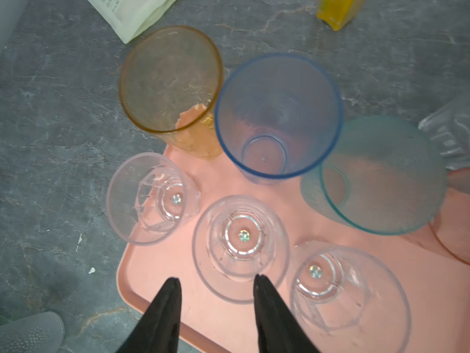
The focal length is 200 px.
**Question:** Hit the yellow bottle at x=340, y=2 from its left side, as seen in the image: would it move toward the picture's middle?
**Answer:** no

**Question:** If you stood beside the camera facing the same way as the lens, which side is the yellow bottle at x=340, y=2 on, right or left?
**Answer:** right

